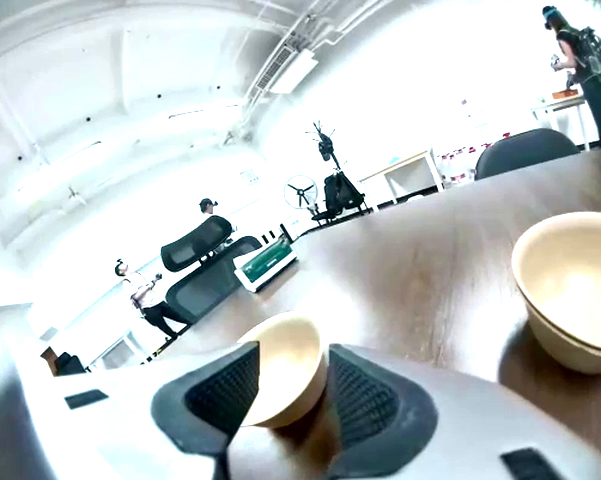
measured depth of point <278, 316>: 0.2m
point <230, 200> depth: 3.7m
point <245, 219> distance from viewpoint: 3.8m
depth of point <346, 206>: 2.4m
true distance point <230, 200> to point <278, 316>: 3.9m
